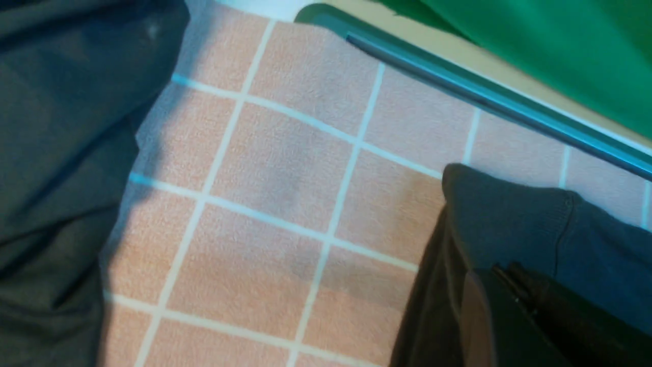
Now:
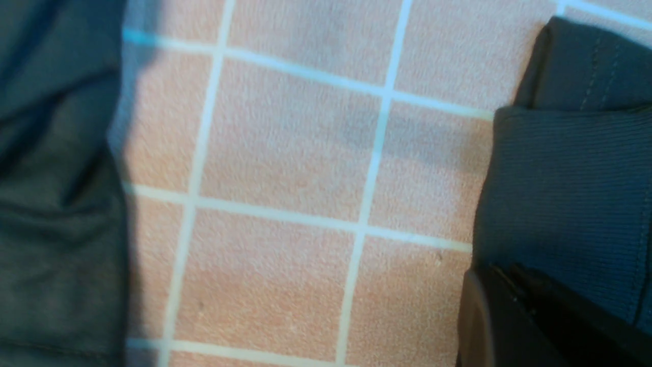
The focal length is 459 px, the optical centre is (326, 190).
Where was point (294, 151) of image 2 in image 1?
[249, 278]
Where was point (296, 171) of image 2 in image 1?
[249, 294]
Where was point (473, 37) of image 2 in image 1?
[394, 204]
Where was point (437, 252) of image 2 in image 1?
out of view
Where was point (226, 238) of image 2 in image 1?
[183, 347]
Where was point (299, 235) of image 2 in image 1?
[244, 349]
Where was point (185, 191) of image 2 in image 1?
[155, 303]
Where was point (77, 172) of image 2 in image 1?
[71, 281]
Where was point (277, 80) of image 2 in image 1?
[244, 221]
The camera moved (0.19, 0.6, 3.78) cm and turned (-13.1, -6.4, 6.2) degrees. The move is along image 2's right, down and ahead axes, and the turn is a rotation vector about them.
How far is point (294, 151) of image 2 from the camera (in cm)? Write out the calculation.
Match in image 1: (249, 278)
Lens distortion: small
With the camera's turn undone = (249, 278) rotated by (13.1, 6.4, -6.2) degrees = (306, 176)
Parallax in y = 176 − 151 = 25 px
Pixels from centre = 176 − 190 = -14 px
Depth = (focal length × move down − pixels from centre × move ahead) ÷ parallax = (459 × 0.6 − (-14) × 3.78) ÷ 25 = (275.4 − (-52.92)) ÷ 25 = 328.32 ÷ 25 = 13.1 cm
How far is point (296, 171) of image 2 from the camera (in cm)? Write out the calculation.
Match in image 1: (249, 294)
Lens distortion: small
With the camera's turn undone = (249, 294) rotated by (13.1, 6.4, -6.2) degrees = (308, 192)
Parallax in y = 192 − 171 = 21 px
Pixels from centre = 192 − 190 = 2 px
Depth = (focal length × move down − pixels from centre × move ahead) ÷ parallax = (459 × 0.6 − 2 × 3.78) ÷ 21 = (275.4 − 7.56) ÷ 21 = 267.84 ÷ 21 = 12.8 cm
